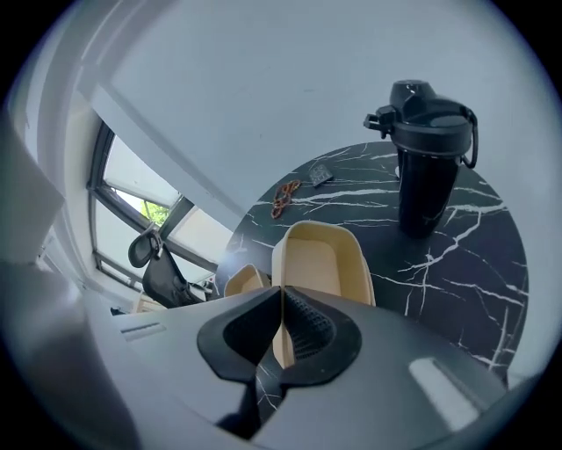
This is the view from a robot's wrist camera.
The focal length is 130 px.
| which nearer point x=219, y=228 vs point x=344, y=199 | point x=344, y=199 |
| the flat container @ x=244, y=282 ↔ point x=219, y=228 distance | 944mm |
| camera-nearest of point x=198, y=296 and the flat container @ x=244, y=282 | the flat container @ x=244, y=282 |
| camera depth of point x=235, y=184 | 566mm |
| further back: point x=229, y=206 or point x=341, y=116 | point x=229, y=206 |
